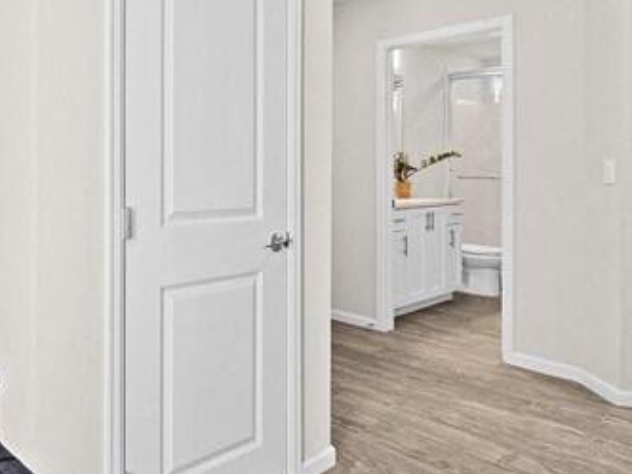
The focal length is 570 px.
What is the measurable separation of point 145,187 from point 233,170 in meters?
0.37

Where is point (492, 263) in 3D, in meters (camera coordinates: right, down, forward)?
(1.61, 0.21, 5.77)

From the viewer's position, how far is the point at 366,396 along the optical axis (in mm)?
3319

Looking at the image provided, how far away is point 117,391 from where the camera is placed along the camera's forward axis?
1.69 metres

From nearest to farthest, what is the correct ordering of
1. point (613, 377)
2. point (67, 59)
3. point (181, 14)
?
point (67, 59) → point (181, 14) → point (613, 377)

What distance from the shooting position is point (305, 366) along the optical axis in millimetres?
2395

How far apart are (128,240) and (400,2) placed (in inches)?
131

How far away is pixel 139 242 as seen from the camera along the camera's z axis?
5.63 feet

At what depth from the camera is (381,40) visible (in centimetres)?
437

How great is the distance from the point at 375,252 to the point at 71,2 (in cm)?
331

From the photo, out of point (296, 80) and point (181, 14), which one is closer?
point (181, 14)

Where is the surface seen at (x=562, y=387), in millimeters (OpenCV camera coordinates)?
(1360, 821, 3622)

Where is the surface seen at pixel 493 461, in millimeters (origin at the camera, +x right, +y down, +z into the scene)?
(725, 927, 2702)

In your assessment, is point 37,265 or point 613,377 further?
point 613,377

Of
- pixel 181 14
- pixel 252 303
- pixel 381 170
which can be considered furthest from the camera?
pixel 381 170

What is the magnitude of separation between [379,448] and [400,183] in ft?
9.61

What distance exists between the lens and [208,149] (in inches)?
74.7

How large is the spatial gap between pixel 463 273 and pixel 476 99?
1.89 m

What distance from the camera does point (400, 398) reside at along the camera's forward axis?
3319mm

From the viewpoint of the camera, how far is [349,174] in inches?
181

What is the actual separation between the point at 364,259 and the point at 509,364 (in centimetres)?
120

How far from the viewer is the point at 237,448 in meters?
2.13

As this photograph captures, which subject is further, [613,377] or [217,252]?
[613,377]
